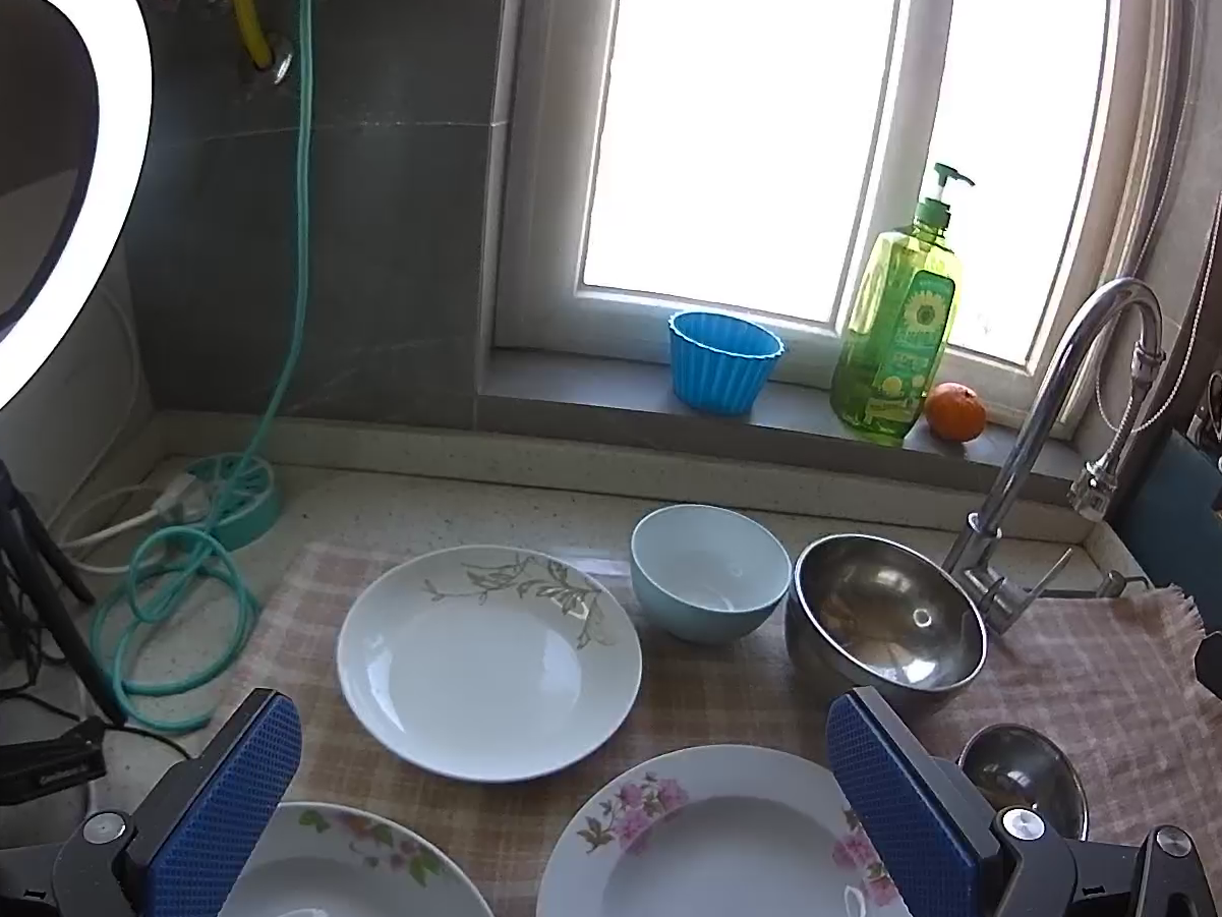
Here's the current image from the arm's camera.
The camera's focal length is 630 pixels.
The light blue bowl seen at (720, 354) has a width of four inches.
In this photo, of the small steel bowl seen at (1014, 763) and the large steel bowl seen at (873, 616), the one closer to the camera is the small steel bowl.
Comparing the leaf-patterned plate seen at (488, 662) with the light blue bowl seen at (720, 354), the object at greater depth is the light blue bowl.
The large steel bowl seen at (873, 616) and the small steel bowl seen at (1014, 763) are six inches apart.
